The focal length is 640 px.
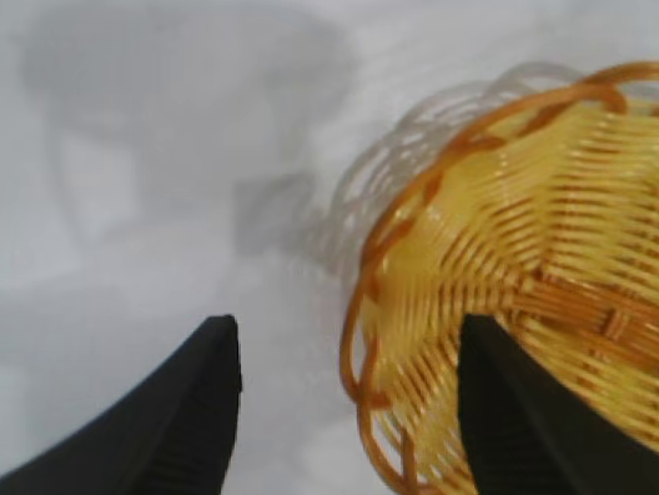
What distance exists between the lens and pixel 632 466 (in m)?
0.075

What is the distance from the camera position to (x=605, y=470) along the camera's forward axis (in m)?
0.074

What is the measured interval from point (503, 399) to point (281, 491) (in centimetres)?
9.4

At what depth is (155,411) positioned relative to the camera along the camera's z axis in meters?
0.088

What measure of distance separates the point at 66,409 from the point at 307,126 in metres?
0.092

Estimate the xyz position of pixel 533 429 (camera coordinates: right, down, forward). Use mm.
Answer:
(27, 24, 85)

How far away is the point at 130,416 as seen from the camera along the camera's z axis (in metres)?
0.087

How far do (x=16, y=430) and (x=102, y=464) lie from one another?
4.22 inches

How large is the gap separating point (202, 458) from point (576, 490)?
54 mm

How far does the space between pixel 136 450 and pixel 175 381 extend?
0.018 metres

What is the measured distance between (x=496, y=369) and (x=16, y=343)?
0.391 feet

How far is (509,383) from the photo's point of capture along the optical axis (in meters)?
0.096

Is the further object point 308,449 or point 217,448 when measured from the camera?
point 308,449

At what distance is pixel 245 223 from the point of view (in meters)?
0.159

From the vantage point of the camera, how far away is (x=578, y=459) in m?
0.077

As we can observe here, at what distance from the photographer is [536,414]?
3.44 inches

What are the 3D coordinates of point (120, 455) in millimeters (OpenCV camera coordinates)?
(-24, 24, 77)

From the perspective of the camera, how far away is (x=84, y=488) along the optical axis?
0.070 metres

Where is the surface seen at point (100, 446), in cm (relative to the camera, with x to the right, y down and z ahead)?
(-2.7, 2.4, 7.9)
